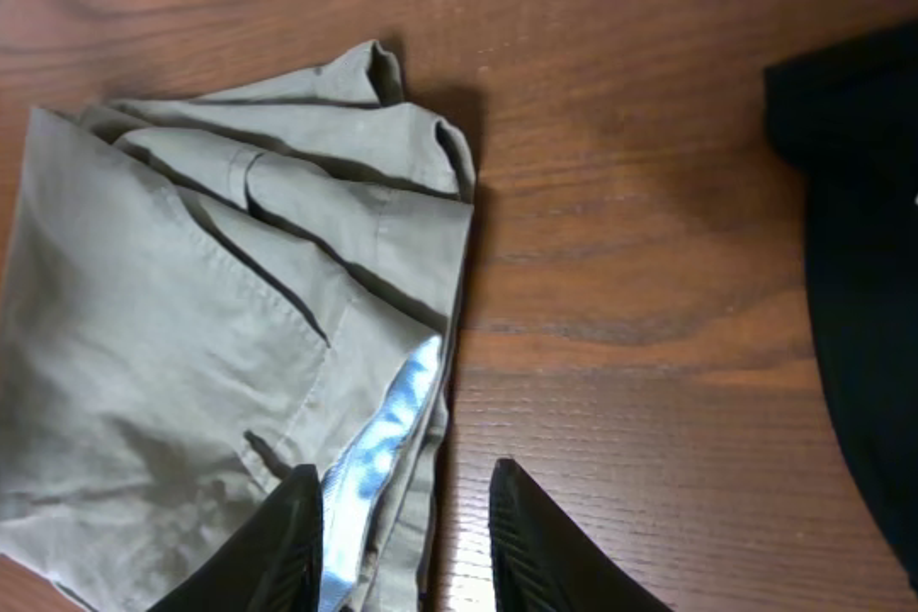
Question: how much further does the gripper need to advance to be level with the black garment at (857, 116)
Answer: Approx. 107 millimetres

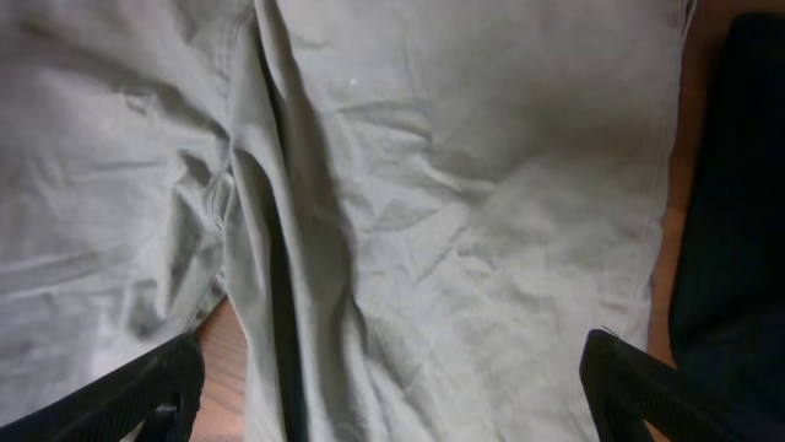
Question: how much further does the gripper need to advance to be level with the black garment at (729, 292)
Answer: Approx. 98 millimetres

